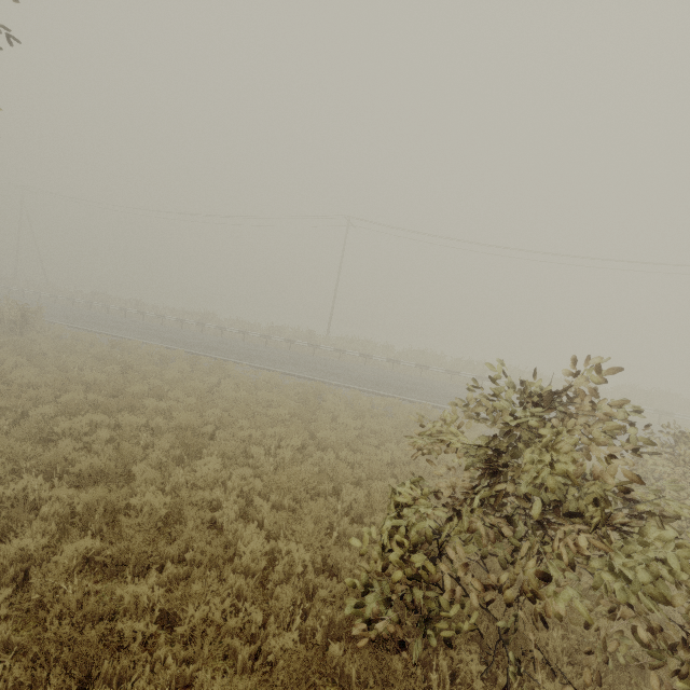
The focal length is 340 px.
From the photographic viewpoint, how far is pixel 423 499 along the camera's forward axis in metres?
3.81

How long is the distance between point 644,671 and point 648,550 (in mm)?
2998

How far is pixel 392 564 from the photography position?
3959mm

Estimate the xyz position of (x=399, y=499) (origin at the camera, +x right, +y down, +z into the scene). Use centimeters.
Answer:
(62, 177, 394)

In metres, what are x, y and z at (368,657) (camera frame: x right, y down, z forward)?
(0.25, 3.36, 3.72)

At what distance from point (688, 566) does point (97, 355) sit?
18516mm

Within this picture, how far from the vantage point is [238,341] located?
26578 mm

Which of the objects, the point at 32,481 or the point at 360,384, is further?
the point at 360,384

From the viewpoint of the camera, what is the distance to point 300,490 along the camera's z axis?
22.8ft

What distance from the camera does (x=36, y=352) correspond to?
13766 millimetres

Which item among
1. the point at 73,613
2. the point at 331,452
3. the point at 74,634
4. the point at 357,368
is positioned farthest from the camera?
the point at 357,368

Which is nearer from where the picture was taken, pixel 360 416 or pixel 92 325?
pixel 360 416

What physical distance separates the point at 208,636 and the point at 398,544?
235 cm

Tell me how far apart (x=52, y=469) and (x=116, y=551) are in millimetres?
2945

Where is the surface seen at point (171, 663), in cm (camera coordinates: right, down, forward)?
(-178, 328, 355)

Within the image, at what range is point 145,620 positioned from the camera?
409 cm

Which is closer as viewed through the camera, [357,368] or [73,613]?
[73,613]

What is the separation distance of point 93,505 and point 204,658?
3.22 metres

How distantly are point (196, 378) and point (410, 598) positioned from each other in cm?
1177

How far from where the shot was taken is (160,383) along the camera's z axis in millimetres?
12367

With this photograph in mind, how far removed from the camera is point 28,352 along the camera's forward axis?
44.0 feet

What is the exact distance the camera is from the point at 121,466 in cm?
721

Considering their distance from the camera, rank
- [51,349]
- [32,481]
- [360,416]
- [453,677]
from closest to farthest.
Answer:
[453,677] < [32,481] < [360,416] < [51,349]
